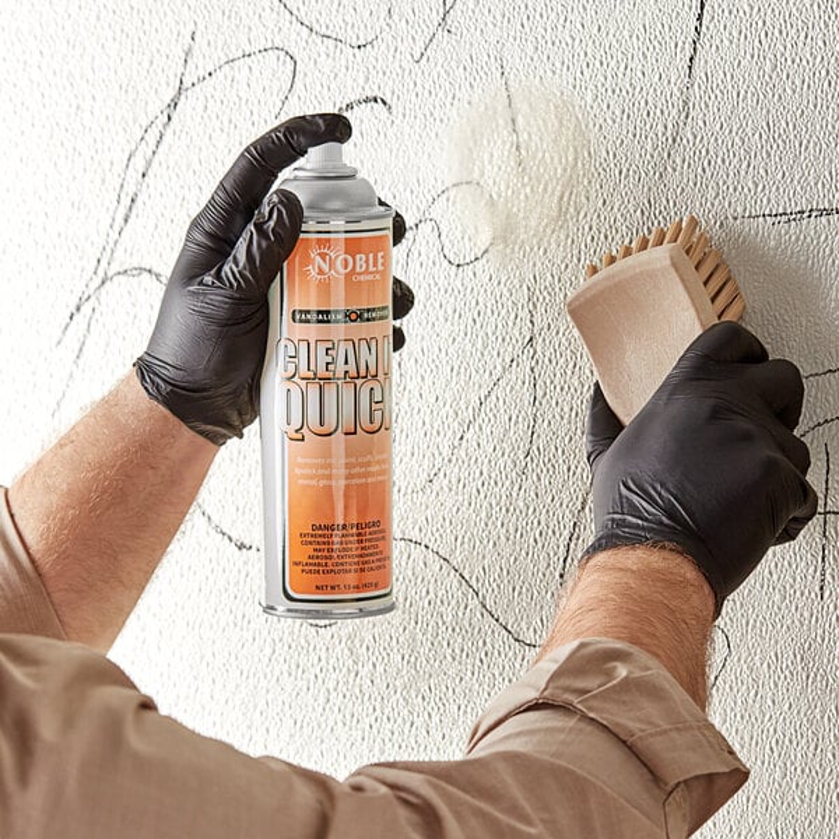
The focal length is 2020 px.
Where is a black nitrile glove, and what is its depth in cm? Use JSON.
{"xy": [235, 287], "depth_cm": 98.0}
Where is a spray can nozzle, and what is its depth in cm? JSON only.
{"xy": [326, 161], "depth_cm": 97.5}
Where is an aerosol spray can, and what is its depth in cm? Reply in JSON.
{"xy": [332, 403], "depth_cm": 97.3}
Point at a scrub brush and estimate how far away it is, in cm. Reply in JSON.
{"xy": [650, 308], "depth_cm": 100.8}
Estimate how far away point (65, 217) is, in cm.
119.5
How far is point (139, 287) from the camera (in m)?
1.18
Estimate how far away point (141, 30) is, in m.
1.16
